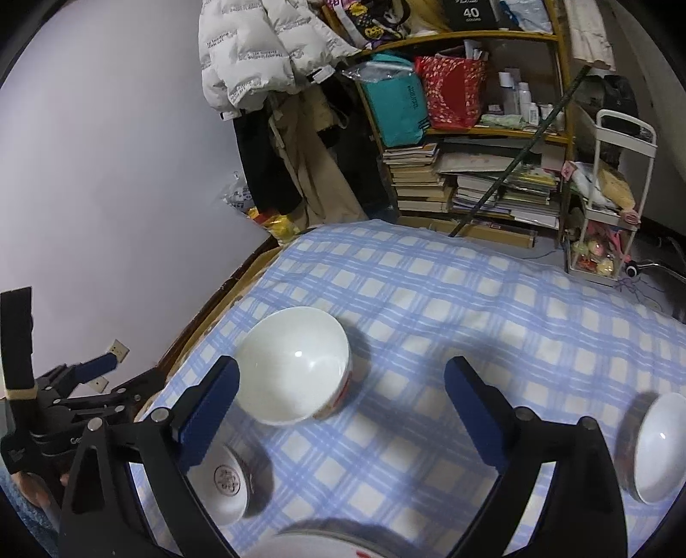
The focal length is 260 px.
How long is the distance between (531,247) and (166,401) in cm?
116.0

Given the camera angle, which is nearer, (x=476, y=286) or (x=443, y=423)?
(x=443, y=423)

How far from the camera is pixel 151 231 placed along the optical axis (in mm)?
881

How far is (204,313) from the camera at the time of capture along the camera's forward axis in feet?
3.800

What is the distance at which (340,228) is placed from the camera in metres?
0.517

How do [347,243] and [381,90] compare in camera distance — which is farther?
[381,90]

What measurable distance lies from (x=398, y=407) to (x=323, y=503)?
0.129m

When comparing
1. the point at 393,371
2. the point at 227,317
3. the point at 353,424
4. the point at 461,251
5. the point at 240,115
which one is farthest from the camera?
the point at 240,115

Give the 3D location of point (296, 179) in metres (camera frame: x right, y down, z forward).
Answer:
(-0.180, -0.421, 0.987)

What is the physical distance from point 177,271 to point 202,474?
1006 millimetres

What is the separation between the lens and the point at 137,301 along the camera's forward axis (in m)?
0.897

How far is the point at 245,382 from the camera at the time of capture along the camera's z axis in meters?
0.273

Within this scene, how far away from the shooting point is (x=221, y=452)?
23.6 centimetres

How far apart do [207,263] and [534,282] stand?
1212mm

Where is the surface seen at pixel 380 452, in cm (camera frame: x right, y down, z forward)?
(3.7, 16.2, 21.8)

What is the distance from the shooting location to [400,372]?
27.1 cm

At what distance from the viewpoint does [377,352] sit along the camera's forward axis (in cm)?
29.9
